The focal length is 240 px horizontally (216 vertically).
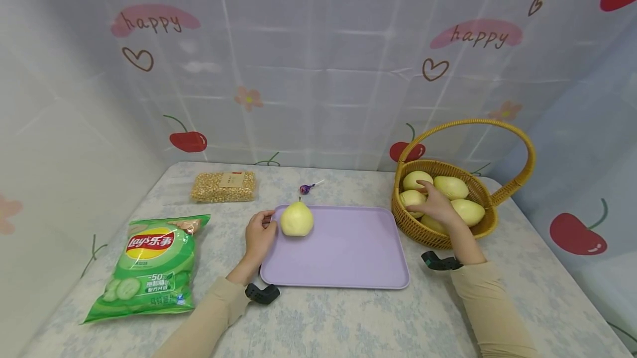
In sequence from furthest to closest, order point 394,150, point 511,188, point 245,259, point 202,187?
point 394,150 → point 202,187 → point 511,188 → point 245,259

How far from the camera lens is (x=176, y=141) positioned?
2.220 ft

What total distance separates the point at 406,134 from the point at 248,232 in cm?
47.9

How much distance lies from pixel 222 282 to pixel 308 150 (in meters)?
0.433

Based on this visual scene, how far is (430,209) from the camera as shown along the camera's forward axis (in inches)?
18.93

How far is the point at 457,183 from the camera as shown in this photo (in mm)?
603

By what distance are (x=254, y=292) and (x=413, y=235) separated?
35.9cm

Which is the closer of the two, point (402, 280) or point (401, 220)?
point (402, 280)

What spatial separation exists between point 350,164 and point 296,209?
0.936 ft

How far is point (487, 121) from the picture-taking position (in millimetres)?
432

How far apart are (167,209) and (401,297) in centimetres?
58.2

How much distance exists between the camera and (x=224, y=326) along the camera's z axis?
1.277ft

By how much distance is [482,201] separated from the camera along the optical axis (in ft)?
1.876

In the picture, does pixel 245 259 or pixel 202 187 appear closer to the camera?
pixel 245 259

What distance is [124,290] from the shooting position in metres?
0.393

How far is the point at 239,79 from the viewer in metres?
0.533

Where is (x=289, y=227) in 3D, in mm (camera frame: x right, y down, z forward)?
(-59, 116, 513)

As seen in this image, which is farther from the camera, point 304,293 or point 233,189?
point 233,189

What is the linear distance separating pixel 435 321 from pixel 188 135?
749 mm

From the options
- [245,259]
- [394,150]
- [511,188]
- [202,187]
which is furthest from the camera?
[394,150]

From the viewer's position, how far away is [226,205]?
0.618m

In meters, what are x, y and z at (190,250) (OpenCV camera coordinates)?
(-0.249, 0.158, 0.470)

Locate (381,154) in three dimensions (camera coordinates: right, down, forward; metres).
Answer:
(0.187, -0.078, 0.687)
